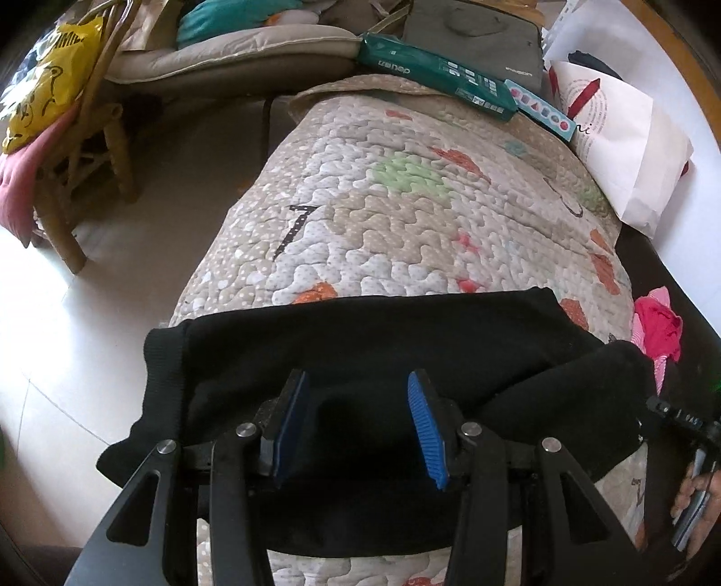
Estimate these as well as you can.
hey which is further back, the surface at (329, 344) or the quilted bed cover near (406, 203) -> The quilted bed cover near (406, 203)
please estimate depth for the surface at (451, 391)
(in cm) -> ~14.2 cm
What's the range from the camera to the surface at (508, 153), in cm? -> ~43.3 cm
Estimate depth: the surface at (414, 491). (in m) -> ~0.105 m
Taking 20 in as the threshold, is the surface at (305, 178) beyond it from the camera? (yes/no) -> No
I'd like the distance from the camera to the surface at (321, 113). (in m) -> ~0.327 m
